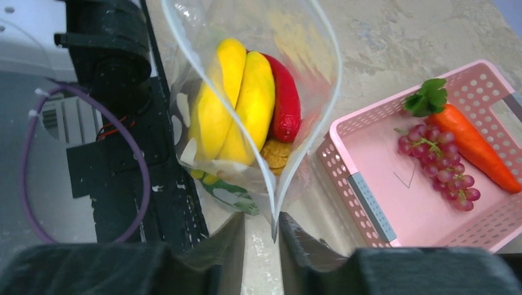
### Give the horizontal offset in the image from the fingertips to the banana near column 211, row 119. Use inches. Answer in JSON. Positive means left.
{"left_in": 1.6}

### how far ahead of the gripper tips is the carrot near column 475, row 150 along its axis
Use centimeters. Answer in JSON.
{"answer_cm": 20.7}

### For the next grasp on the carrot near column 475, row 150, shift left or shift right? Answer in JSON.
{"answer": "right"}

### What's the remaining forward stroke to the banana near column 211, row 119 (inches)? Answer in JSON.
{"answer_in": 3.7}

